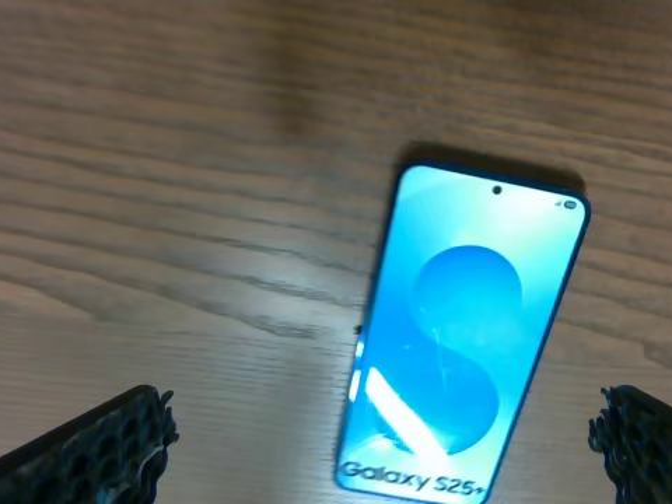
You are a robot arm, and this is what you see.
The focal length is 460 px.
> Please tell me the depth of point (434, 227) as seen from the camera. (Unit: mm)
Roughly 169 mm.
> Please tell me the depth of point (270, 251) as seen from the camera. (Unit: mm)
Roughly 187 mm.
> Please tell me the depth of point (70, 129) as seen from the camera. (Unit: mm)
Roughly 178 mm.
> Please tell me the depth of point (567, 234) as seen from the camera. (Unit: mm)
Roughly 165 mm.
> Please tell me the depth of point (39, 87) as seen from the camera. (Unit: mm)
Roughly 174 mm.
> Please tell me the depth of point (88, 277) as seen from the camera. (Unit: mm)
Roughly 197 mm.
